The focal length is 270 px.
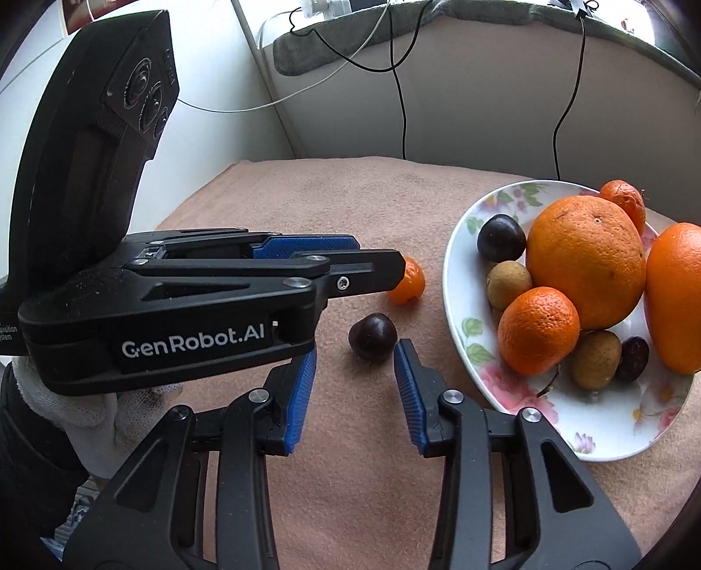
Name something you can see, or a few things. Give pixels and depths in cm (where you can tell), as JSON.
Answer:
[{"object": "dark round fruit", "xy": [373, 336], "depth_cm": 13.1}, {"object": "plate", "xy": [614, 439]}]

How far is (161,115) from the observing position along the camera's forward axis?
8.5cm

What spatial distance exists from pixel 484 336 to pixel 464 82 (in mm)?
335

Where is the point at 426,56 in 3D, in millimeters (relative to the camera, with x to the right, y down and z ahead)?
(99, -292, 259)

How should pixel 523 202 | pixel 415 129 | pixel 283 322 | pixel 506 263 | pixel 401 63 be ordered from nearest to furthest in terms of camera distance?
pixel 283 322, pixel 506 263, pixel 523 202, pixel 401 63, pixel 415 129

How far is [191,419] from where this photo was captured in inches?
2.41

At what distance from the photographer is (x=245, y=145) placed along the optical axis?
1.401 feet

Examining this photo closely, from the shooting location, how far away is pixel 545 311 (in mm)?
79

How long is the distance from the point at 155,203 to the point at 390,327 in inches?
15.29

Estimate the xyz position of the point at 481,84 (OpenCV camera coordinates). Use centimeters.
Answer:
(16.9, -25.1, 25.4)

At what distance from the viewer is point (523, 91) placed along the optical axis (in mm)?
229

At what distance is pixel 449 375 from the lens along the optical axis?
0.124m

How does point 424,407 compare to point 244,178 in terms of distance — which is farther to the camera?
point 244,178

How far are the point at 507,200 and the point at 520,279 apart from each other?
0.074m

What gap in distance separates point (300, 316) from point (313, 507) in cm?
10.5

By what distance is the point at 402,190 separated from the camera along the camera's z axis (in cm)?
23.2

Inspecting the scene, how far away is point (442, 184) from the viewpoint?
0.223 meters

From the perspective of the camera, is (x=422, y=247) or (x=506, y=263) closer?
(x=506, y=263)
